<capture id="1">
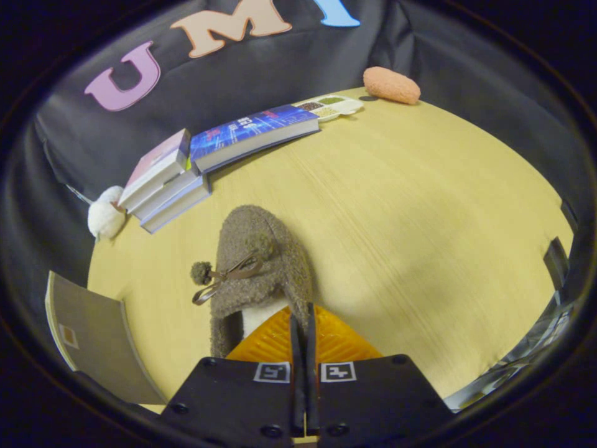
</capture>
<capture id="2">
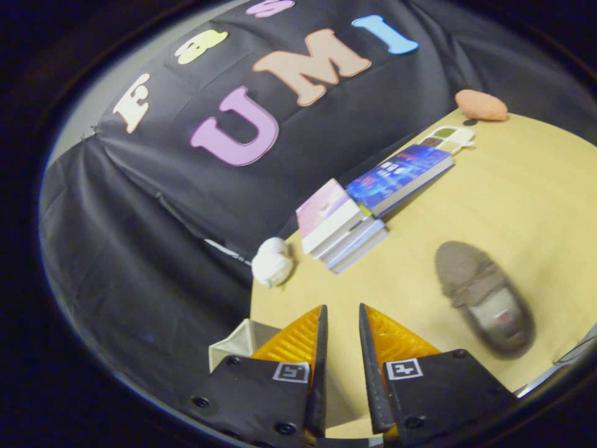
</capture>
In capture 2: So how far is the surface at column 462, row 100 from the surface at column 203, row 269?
45.4 in.
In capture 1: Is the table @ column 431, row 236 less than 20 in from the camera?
Yes.
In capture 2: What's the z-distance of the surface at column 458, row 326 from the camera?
6.7 in.
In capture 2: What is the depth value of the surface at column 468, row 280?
6.9 in.
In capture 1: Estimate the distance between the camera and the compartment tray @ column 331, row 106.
16.1 in.
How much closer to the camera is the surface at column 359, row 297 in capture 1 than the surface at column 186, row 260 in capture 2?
22.6 in.
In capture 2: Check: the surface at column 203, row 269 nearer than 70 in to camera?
Yes.
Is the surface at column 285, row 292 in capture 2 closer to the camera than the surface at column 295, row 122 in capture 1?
No.
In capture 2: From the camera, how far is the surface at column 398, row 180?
15.7 in.
